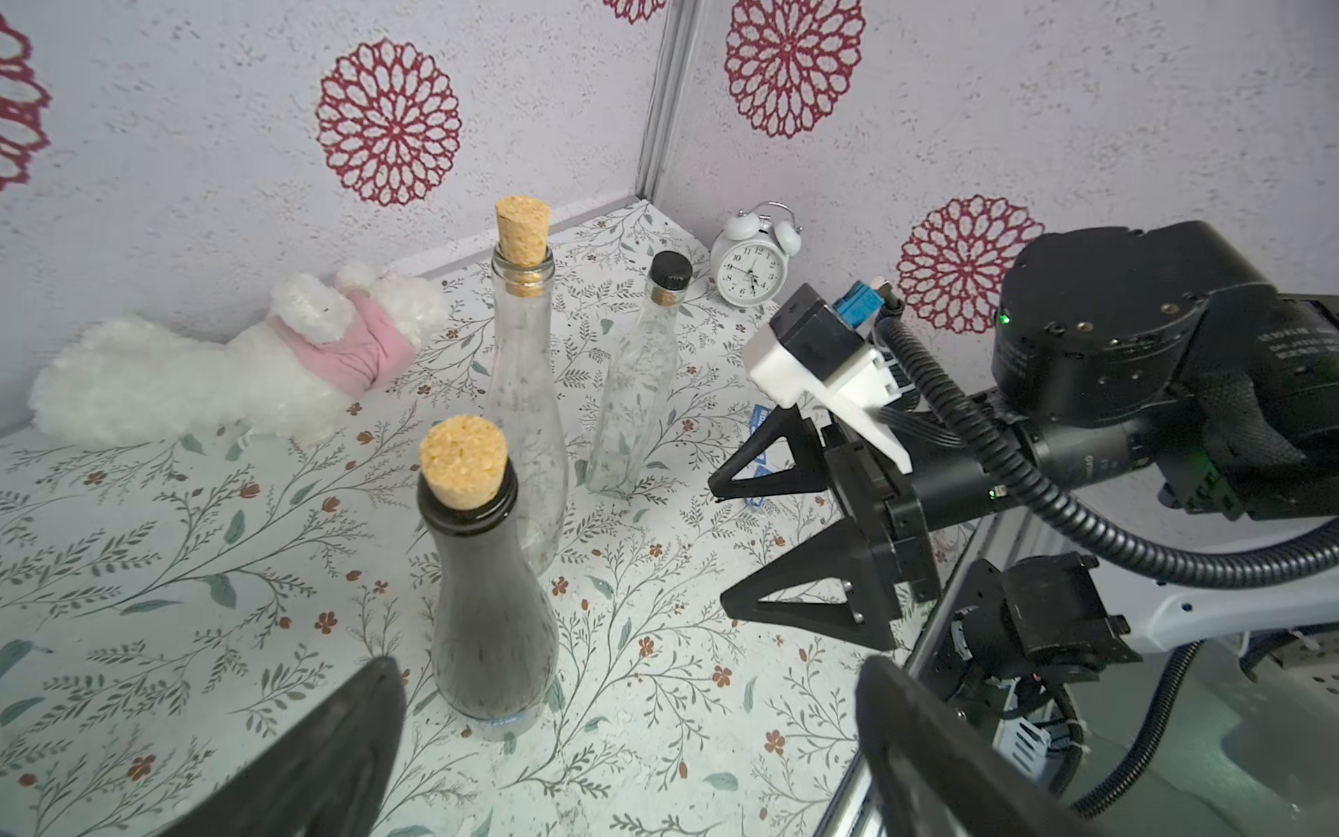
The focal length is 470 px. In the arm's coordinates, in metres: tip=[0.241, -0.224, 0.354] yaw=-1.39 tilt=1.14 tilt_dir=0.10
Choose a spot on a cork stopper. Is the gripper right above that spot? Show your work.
Cork stopper: at (523, 213)
Spot straight below the gripper: (556, 771)
Offset right in the image ≈ -0.046 m
Offset up in the image ≈ 0.161 m
Image right, in the arm's axes = (cos(yaw), sin(yaw)) = (cos(-1.39), sin(-1.39)) = (0.180, -0.984)
Image up, in the arm's axes = (-sin(yaw), cos(yaw)) = (0.984, 0.180)
Move = offset right · image right + offset up · image up = -0.046 · (0.180, -0.984) + 0.161 · (0.984, 0.180) = (0.150, 0.074) m
Target = tip + move = (0.241, -0.224) + (0.150, 0.074) = (0.391, -0.150) m
Distance to move = √(0.150² + 0.074²) = 0.167 m
Lined up (within 0.02 m)? 0.167 ≥ 0.02, so no
